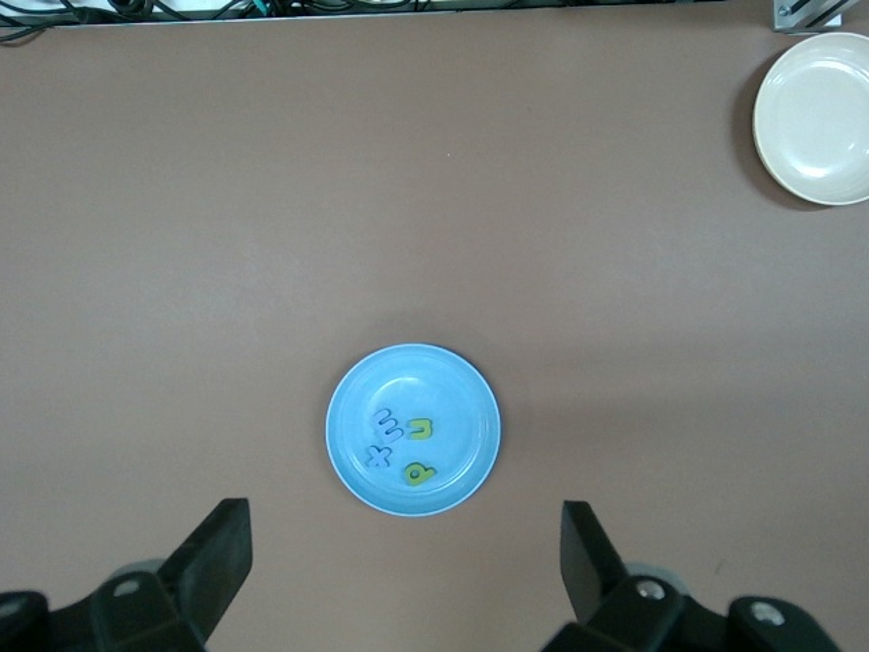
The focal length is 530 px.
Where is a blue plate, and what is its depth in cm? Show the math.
Position in the image: (463, 394)
Edges: (325, 430), (501, 430)
Span in the image = 501 - 325 = 176 px
True span ≈ 20.2 cm
Distance = focal length * true span / span in the image = 530 * 20.2 / 176 = 60.8 cm
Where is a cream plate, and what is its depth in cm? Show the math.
Position in the image: (819, 118)
Edges: (810, 38), (810, 201)
Span in the image = 201 - 38 = 163 px
True span ≈ 19.2 cm
Distance = focal length * true span / span in the image = 530 * 19.2 / 163 = 62.4 cm
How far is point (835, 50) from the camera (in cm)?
62.5
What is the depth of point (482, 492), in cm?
63.1
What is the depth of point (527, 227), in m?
0.627
